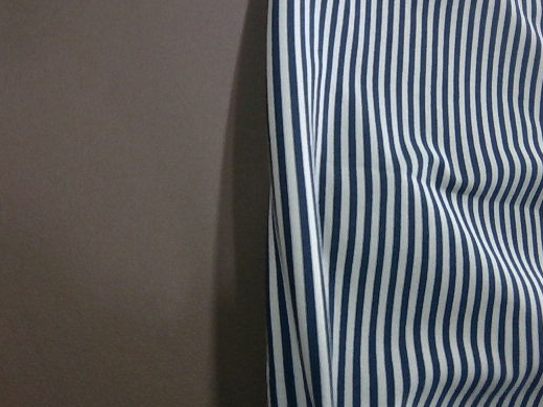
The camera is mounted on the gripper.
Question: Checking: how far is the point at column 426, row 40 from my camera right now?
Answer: That's 22.5 centimeters.

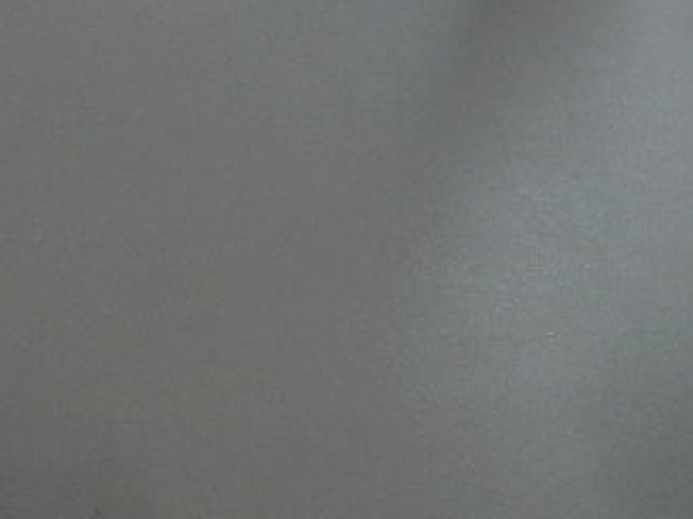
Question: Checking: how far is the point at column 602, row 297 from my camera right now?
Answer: That's 35.3 centimeters.

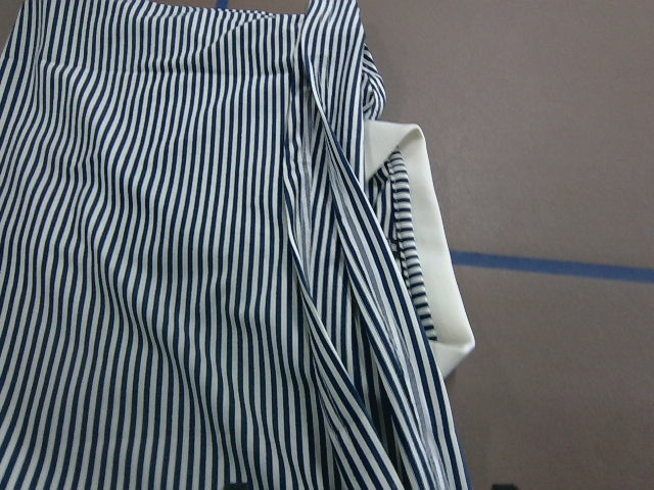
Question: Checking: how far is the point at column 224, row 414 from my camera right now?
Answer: That's 24.5 centimeters.

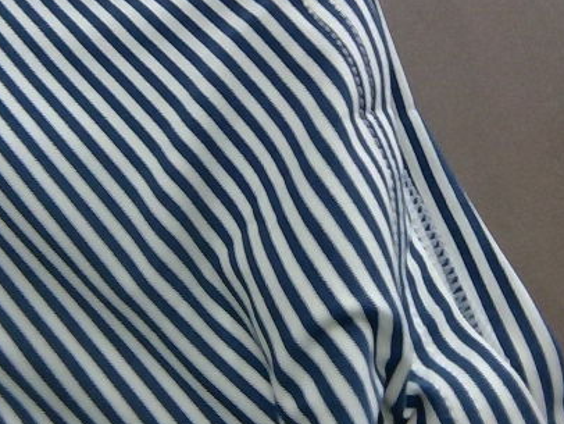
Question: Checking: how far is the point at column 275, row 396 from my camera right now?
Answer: That's 16.2 centimeters.

